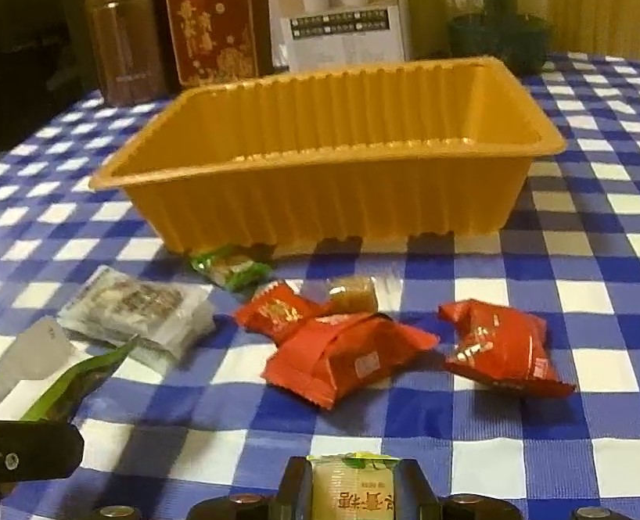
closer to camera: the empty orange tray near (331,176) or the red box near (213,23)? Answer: The empty orange tray.
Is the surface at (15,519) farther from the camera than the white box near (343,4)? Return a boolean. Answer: false
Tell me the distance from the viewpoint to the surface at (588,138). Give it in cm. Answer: Close to 46.8 cm.
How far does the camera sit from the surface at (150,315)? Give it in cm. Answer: Roughly 28.2 cm from the viewpoint.
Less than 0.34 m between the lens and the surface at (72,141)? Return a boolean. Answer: false
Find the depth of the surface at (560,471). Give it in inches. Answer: Close to 7.6 in.
